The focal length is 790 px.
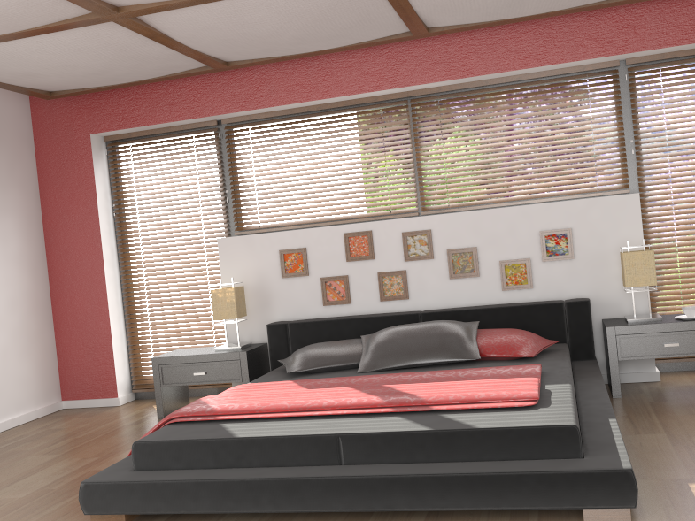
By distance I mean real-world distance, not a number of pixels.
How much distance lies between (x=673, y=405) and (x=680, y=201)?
1520 mm

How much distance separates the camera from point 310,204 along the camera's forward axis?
19.2ft

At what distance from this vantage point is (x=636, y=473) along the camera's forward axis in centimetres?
322

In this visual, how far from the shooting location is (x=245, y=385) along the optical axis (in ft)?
14.3

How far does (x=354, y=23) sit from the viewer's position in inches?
180

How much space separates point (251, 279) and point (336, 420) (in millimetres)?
2429

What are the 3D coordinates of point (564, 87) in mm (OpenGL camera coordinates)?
(1484, 1187, -5364)

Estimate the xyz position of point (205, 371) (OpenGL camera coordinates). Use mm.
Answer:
(-952, -744, -5286)

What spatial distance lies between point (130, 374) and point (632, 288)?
12.6 ft

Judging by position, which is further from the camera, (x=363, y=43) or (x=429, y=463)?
(x=363, y=43)

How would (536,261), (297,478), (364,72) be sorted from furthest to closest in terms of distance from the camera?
(364,72)
(536,261)
(297,478)

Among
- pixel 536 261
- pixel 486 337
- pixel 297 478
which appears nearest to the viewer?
pixel 297 478

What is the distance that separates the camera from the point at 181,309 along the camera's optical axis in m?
6.09

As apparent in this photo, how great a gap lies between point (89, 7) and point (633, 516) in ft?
11.0

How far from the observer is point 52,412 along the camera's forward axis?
19.8 feet

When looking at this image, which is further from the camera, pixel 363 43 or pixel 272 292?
pixel 272 292

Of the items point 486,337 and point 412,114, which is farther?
point 412,114

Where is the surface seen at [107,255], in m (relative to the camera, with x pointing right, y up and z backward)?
(-1.86, 0.04, -6.11)

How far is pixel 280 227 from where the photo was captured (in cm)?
584

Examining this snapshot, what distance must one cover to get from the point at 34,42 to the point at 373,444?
2.98 meters

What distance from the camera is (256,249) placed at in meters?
5.62

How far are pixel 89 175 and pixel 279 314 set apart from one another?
6.15 feet

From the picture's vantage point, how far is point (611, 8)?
5.04 m
